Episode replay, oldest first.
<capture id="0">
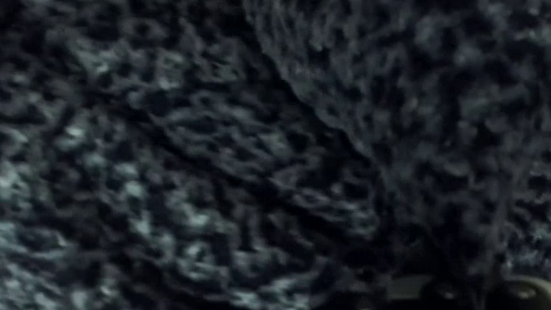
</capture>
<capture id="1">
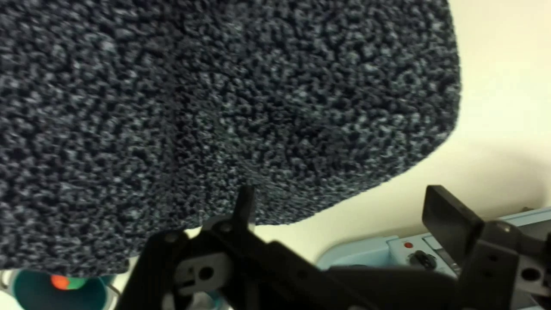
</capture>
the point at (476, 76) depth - 0.459 m
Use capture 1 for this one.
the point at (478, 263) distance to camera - 0.089 m
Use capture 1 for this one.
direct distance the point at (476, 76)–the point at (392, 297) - 0.480 m
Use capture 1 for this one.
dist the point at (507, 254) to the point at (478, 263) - 0.011 m
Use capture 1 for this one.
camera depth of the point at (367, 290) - 0.087 m
